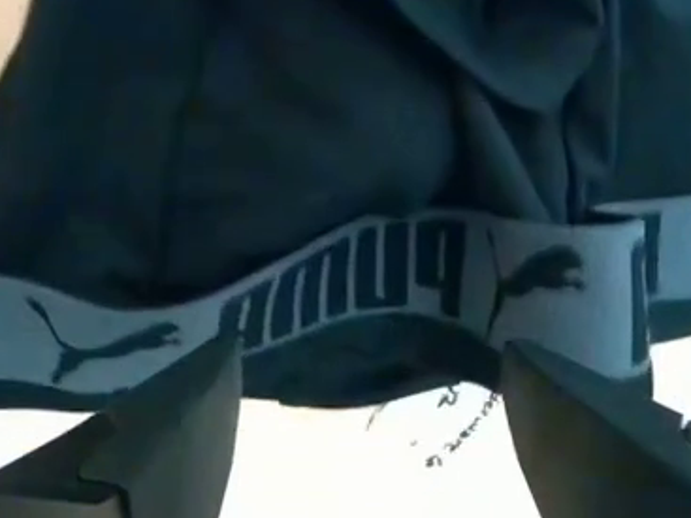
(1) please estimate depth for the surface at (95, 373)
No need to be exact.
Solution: approximately 0.15 meters
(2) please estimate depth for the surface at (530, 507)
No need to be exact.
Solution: approximately 0.23 meters
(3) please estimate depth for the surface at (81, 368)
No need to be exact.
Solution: approximately 0.15 meters
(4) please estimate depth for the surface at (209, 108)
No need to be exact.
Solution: approximately 0.16 meters
